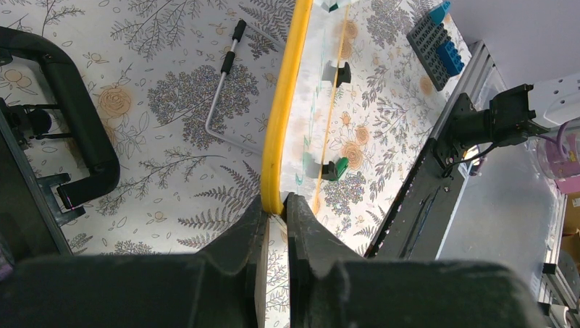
### distance camera pixel (548, 258)
Answer in cm.
81.1 cm

### Tell me the distance between the camera and pixel (141, 138). Answer in cm.
29.8 cm

### please estimate depth for pixel (26, 90)
Answer in cm.
25.2 cm

### For this photo, is pixel (15, 201) or pixel (396, 101) closer to the camera?
pixel (15, 201)

### Pixel (259, 67) is how far from the camera? Answer in cm.
38.7 cm

### Estimate the camera's range to pixel (182, 22). Answer in cm.
33.8 cm

### How distant is pixel (182, 22) from pixel (141, 138)? Answer in cm.
13.9 cm

### What's the distance between pixel (259, 67) and pixel (548, 258)? Answer in cm.
90.6 cm

